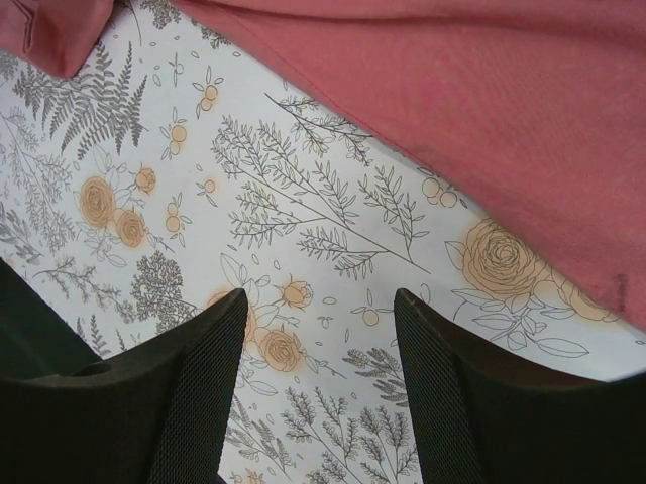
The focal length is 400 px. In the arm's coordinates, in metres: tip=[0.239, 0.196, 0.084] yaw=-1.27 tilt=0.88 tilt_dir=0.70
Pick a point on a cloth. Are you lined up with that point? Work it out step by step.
Cloth: pixel (515, 96)
Going straight down, the gripper lands at: (378, 272)
Gap right in the picture ≈ 0.064 m
Gap up in the picture ≈ 0.085 m
Picture right, in the arm's axes = (cos(yaw), sin(yaw)) = (cos(-1.27), sin(-1.27)) = (0.296, -0.955)
Picture up, in the arm's axes = (-sin(yaw), cos(yaw)) = (0.955, 0.296)
Move = gap right * picture right + gap up * picture up = 0.064 * (0.296, -0.955) + 0.085 * (0.955, 0.296) = (0.100, -0.036) m
Target = tip + move = (0.239, 0.196) + (0.100, -0.036) = (0.339, 0.160) m
Distance to move = sqrt(0.100^2 + (-0.036)^2) = 0.106 m
Lined up (within 0.02 m)? 0.106 >= 0.02, so no
